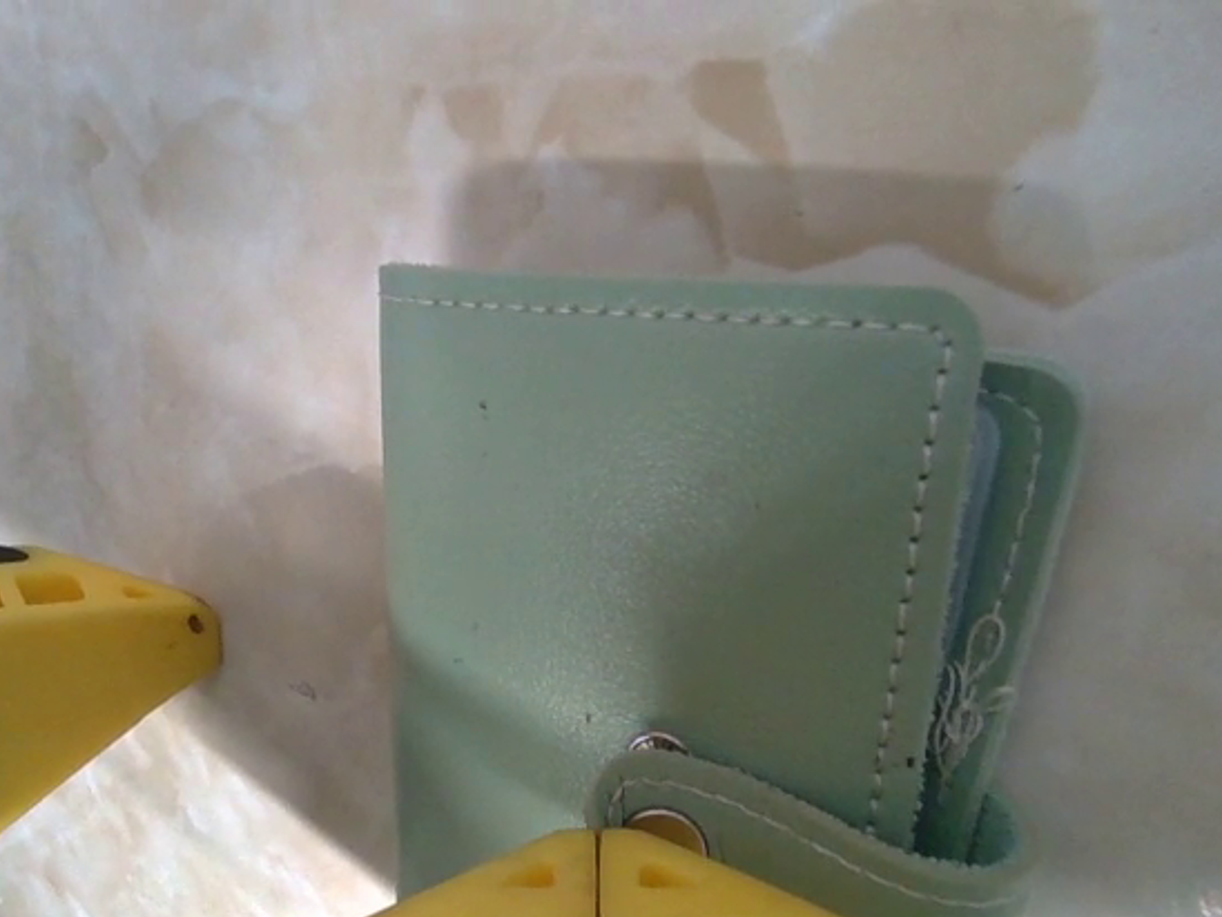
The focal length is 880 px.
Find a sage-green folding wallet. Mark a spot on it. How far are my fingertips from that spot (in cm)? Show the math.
Where the fingertips would meet: pixel (601, 876), depth: about 9.3 cm
Sage-green folding wallet: pixel (741, 518), depth: about 8.5 cm
Forward = object depth - fingertip depth = 8.5 - 9.3 = -0.8 cm
Right of the fingertips: about 1.3 cm
Down from the fingertips: about -3.8 cm
Straight-line distance = sqrt(forward^2 + right^2 + down^2) = sqrt((-0.8)^2 + 1.3^2 + (-3.8)^2) = 4.1 cm
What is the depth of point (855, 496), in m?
0.079
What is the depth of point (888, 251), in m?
0.088
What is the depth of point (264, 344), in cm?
14.7
